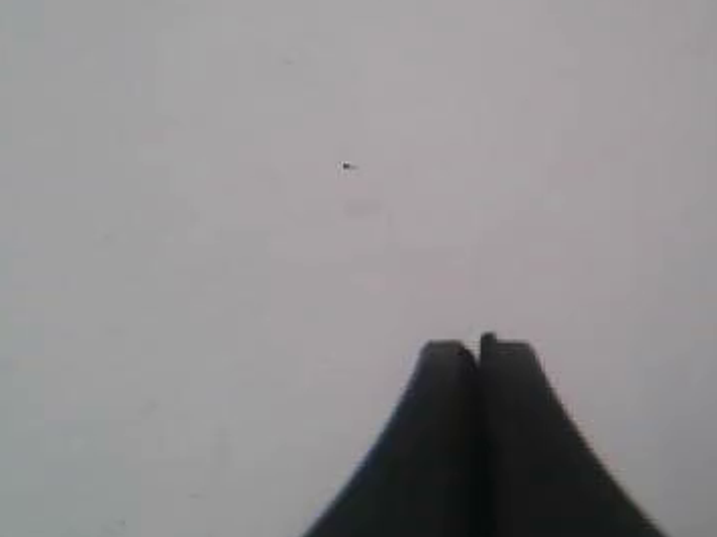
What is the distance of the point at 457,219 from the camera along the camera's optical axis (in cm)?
26.4

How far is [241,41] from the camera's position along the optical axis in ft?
1.05

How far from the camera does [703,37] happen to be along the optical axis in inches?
11.30

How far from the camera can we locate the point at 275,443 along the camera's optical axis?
0.24 meters

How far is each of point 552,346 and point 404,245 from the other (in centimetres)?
4.9

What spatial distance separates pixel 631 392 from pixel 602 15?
131 millimetres

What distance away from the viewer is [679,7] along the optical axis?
0.971ft

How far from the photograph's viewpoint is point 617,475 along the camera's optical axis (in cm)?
21.6

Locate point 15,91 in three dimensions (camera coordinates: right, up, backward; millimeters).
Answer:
(-108, 56, -324)

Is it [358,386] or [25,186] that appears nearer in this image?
[358,386]

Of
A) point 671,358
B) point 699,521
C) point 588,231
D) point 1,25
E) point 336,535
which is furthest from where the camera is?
point 1,25

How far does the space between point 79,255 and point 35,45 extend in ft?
0.31

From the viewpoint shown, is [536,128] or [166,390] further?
[536,128]

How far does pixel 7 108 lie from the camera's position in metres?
0.32

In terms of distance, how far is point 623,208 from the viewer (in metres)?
0.26

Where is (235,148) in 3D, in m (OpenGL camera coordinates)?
(-0.036, 0.035, -0.294)

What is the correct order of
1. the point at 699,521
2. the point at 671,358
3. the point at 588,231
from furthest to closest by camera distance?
the point at 588,231 > the point at 671,358 > the point at 699,521

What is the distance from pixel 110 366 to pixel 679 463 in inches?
5.40

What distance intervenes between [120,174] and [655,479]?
17.1 centimetres

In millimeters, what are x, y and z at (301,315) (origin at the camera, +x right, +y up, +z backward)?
(-14, -12, -255)

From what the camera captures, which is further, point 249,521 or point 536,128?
point 536,128

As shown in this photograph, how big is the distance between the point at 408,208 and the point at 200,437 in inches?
3.08

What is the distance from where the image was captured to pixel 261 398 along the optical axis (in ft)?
0.80
